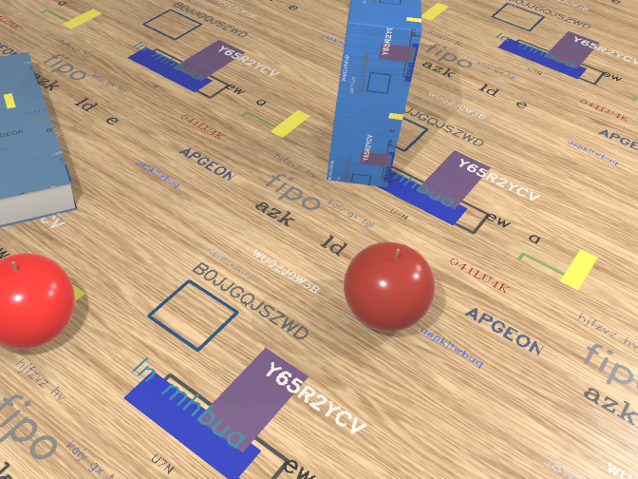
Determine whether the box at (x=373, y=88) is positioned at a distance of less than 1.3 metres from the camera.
yes
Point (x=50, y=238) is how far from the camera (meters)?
~0.648 metres
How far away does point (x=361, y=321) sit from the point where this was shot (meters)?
~0.599 metres
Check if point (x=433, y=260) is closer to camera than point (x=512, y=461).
no
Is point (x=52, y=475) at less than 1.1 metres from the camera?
yes
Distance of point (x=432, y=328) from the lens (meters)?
~0.620 metres
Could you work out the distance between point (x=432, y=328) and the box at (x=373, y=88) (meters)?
~0.221 metres
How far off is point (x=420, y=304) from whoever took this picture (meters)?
~0.574 metres
